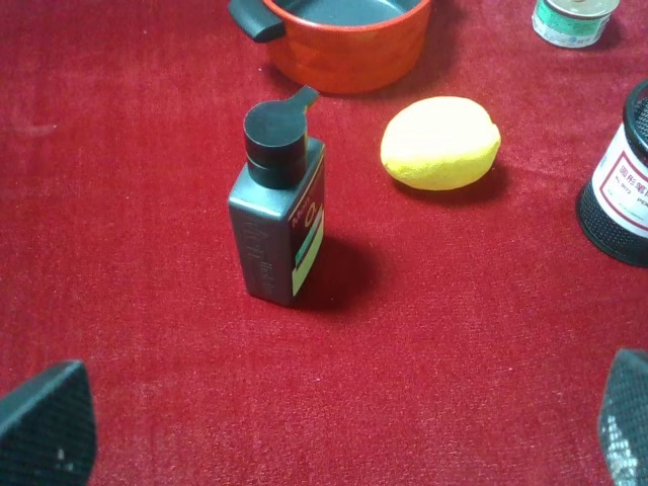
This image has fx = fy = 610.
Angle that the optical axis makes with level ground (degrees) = 57 degrees
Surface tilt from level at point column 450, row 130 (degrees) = 10 degrees
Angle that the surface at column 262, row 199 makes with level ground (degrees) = 16 degrees
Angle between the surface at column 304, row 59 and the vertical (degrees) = 4 degrees
